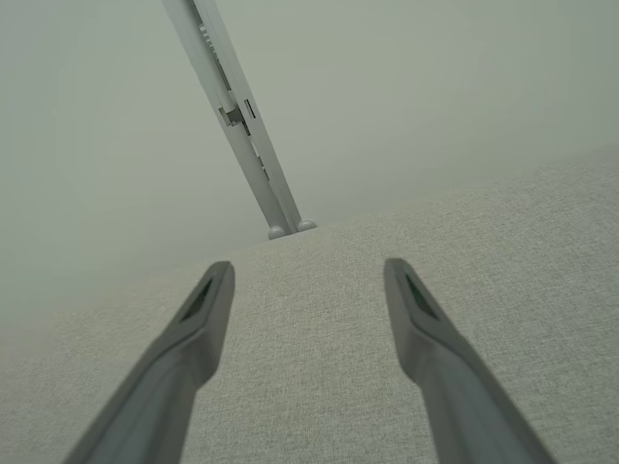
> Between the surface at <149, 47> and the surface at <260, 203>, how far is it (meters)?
0.343 m.
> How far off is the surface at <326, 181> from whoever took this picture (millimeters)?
737 mm.
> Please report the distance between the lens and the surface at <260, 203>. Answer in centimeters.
78.1 cm.
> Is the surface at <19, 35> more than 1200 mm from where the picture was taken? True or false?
False.
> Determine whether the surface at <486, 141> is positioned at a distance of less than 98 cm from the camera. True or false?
True.
